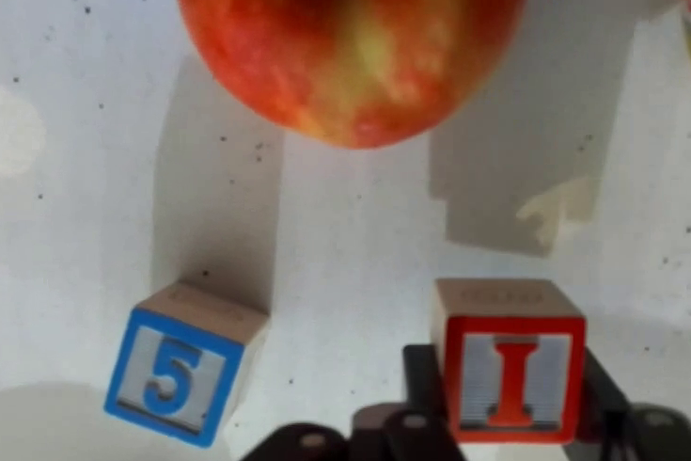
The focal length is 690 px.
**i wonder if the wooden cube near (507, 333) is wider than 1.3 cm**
Yes.

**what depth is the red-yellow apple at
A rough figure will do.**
It's 12 cm away.

